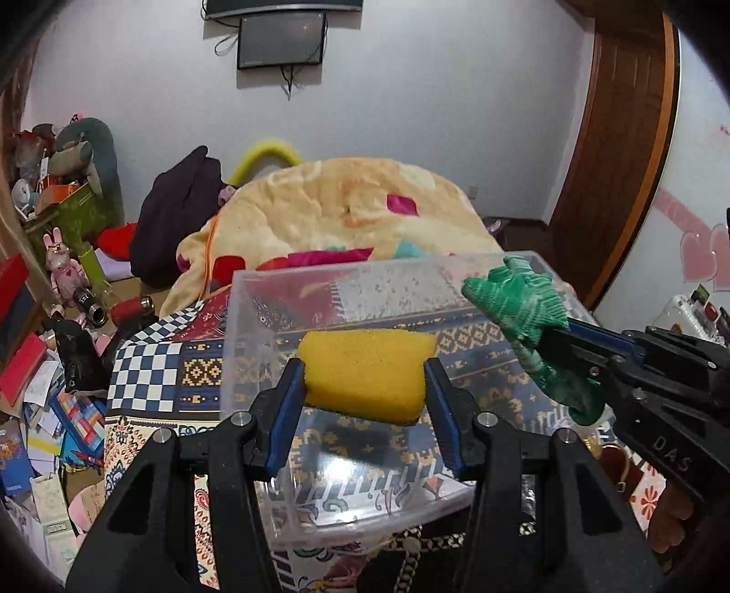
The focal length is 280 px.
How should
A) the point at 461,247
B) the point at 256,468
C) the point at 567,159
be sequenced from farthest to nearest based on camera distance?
the point at 567,159, the point at 461,247, the point at 256,468

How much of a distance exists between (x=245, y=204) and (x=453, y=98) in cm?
133.4

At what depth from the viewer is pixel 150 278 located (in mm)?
586

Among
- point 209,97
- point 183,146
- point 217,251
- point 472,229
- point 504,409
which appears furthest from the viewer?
point 183,146

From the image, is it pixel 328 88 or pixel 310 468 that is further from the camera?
pixel 328 88

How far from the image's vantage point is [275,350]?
8.52 inches

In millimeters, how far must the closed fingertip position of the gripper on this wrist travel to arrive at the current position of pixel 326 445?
82

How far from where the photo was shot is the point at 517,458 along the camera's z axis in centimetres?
5.7

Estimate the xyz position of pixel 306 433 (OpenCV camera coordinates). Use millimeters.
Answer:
(-41, 95, 174)

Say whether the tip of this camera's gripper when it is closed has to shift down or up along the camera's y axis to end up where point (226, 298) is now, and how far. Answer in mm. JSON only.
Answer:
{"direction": "up", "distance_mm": 30}

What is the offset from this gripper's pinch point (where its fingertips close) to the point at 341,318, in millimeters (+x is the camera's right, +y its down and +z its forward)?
(-20, -15, 102)

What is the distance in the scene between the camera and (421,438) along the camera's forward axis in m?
0.18

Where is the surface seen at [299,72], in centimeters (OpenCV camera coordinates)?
(-31.6, -106.3, 100.6)

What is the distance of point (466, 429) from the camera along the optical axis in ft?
0.24

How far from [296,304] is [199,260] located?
423 mm

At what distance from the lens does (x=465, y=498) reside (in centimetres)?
9.0

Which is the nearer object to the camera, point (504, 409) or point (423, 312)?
point (504, 409)

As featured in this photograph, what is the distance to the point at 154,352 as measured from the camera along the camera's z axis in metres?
0.20

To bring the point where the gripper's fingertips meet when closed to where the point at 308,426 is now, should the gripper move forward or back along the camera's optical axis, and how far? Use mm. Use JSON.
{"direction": "forward", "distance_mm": 47}

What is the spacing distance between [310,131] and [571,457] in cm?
151.1

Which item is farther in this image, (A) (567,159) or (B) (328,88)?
(A) (567,159)

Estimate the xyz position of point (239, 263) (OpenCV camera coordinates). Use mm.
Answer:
(-250, -61, 513)

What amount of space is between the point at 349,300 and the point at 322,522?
0.535ft

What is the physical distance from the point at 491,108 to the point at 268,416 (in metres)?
1.89

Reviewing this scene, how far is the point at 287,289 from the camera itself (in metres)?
0.19

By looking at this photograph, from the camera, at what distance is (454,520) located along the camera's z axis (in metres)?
0.13

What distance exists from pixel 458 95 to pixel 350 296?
5.319 feet
